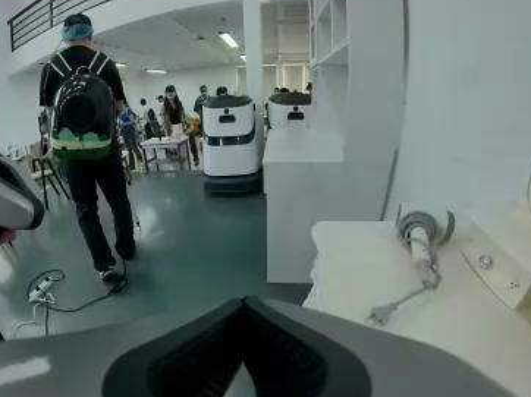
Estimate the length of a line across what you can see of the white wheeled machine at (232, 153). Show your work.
True span ≈ 104.4 cm
Edge pixels: (232, 95), (232, 194)
Apparent span = 194 - 95 = 99 px
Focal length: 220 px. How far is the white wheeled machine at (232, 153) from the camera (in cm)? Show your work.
Depth = focal length × true span / apparent span = 220 × 104.4 / 99 = 232.0 cm
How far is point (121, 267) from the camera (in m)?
1.513
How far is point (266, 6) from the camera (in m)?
2.561
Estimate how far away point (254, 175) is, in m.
2.431
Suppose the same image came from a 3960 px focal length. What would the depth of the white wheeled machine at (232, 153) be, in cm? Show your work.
Depth = focal length × true span / apparent span = 3960 × 104.4 / 99 = 4176.0 cm
